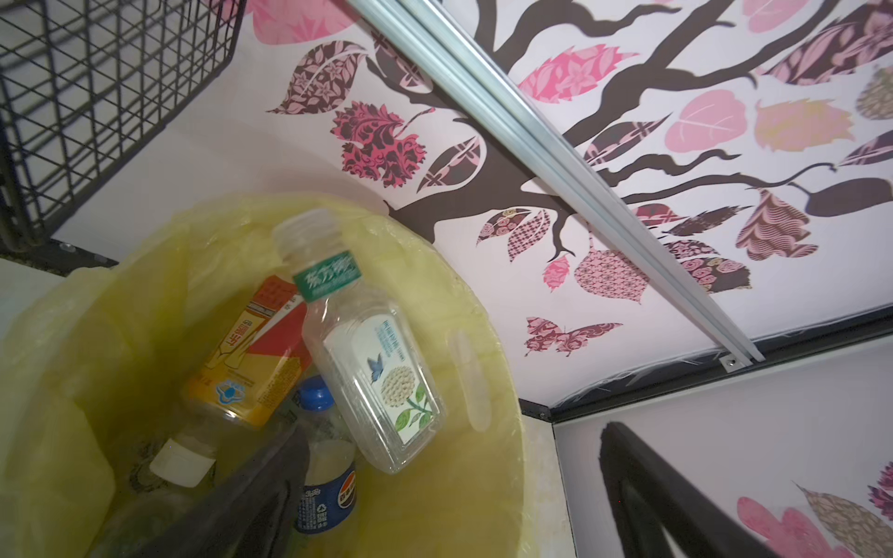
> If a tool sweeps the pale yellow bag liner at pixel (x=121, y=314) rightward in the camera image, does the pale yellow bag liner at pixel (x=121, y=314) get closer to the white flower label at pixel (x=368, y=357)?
Yes.
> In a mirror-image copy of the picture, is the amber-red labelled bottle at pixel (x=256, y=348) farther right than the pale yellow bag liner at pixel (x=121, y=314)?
No.
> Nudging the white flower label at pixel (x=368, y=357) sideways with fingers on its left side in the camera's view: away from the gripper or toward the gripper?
Toward the gripper.
